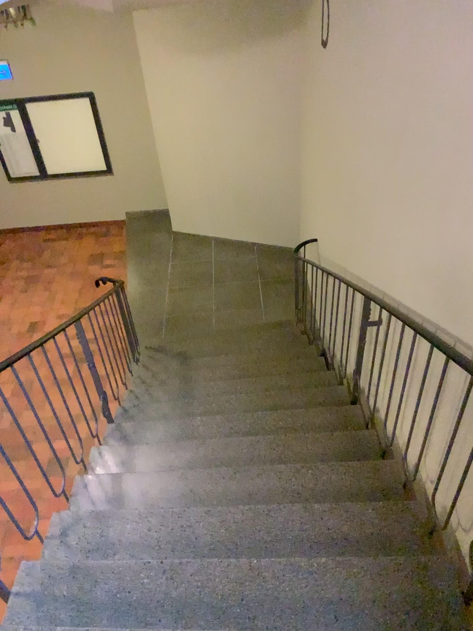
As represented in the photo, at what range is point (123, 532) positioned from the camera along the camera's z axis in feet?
7.29

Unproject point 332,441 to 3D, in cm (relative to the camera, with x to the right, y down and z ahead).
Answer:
(54, 74, 291)

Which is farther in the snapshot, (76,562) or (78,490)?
(78,490)

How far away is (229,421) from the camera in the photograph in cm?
329

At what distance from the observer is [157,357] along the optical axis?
4.77 m

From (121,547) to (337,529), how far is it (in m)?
0.89

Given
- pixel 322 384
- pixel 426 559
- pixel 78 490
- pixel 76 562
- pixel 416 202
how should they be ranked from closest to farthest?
pixel 426 559, pixel 76 562, pixel 416 202, pixel 78 490, pixel 322 384

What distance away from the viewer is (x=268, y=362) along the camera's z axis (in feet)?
14.4

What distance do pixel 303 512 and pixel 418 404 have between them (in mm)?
697

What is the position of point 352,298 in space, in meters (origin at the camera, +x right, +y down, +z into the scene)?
(0.79, -0.07, 3.54)

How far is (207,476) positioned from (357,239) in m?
1.80

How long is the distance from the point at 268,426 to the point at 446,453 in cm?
130

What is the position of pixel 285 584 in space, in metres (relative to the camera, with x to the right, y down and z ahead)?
(0.18, 0.98, 1.86)

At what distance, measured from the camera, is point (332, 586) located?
1.85 metres

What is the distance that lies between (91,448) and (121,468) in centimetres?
28

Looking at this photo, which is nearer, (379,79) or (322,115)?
(379,79)

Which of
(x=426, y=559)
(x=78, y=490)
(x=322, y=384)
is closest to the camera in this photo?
(x=426, y=559)

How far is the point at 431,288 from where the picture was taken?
2.17 m

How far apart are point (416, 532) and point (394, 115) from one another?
185 cm

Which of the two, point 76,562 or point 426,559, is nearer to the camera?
point 426,559

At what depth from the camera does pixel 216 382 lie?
4.04 m

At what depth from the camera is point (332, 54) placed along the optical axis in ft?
12.7

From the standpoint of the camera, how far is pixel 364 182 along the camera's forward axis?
10.5 feet
